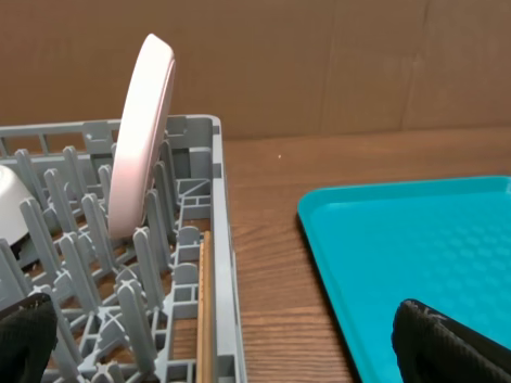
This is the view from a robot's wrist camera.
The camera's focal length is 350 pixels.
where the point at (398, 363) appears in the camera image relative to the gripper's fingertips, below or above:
below
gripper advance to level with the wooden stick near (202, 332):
10.7 centimeters
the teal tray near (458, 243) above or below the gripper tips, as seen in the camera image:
above
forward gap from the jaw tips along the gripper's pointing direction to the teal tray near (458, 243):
22.3 centimeters
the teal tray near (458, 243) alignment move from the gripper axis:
23.4 centimeters right, then 13.3 centimeters down
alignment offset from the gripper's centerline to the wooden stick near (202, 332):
1.7 centimeters left, then 12.7 centimeters down
